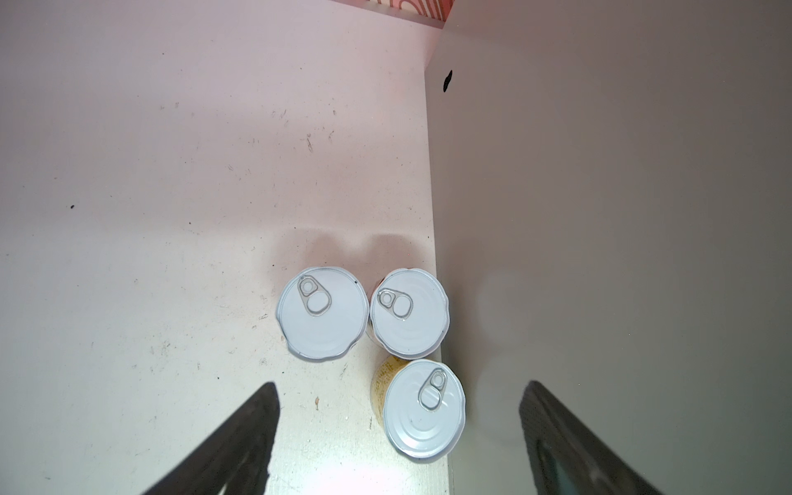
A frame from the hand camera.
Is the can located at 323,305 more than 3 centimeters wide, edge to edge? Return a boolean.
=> true
